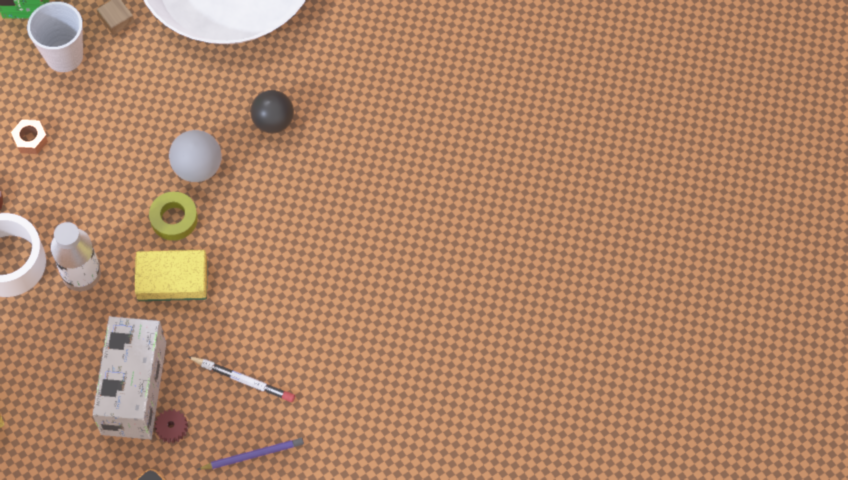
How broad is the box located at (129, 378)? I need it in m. ~0.08 meters
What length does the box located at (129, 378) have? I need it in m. ~0.14 meters
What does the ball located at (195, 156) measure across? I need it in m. ~0.07 meters
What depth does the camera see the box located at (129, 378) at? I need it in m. ~2.43 meters
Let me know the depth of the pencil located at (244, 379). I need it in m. ~2.50 meters
